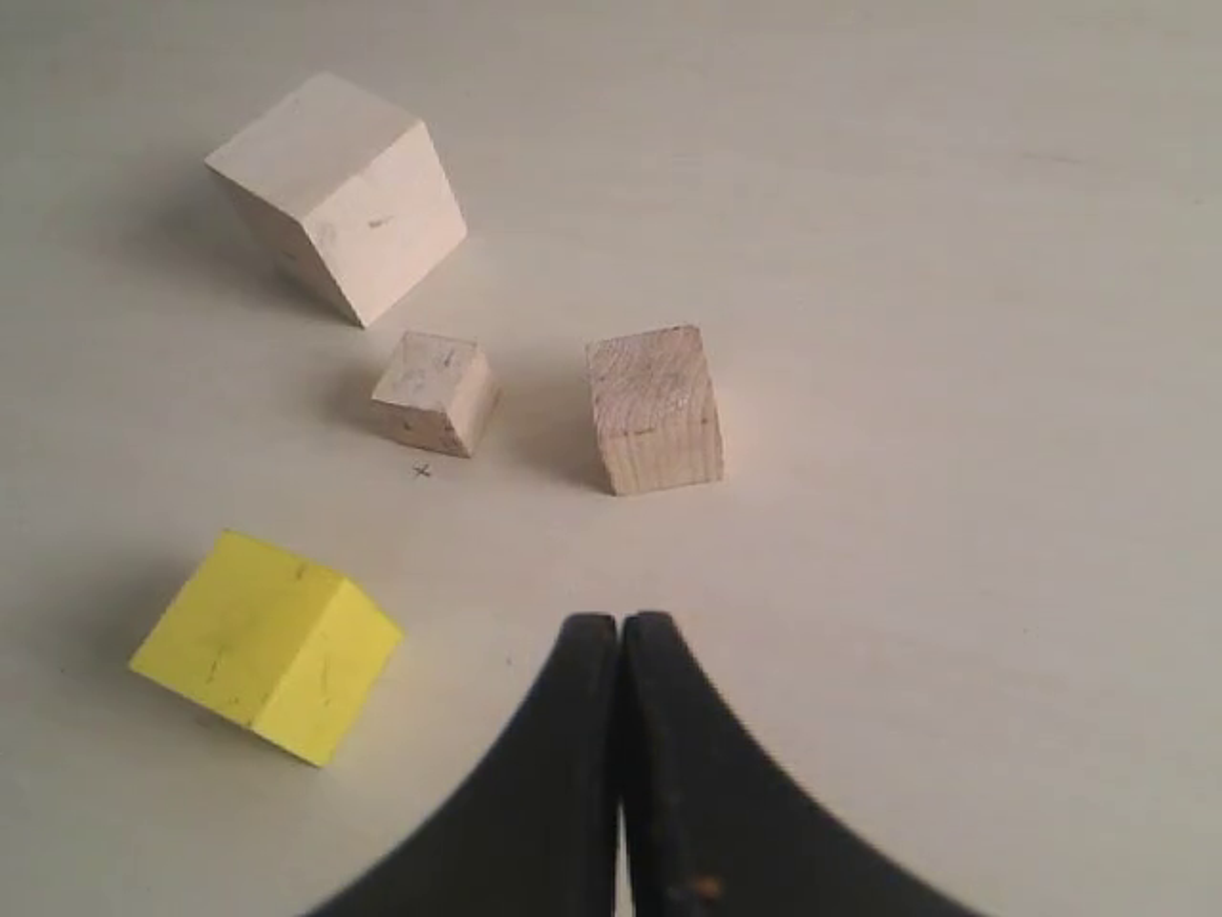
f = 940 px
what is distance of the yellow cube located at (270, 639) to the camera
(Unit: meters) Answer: 0.340 m.
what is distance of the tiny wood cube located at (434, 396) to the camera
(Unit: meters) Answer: 0.408 m.
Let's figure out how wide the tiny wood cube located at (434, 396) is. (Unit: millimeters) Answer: 51 mm.
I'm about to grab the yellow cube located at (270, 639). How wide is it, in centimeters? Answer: 8.1 cm.
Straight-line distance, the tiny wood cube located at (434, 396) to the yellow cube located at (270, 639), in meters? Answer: 0.121 m.
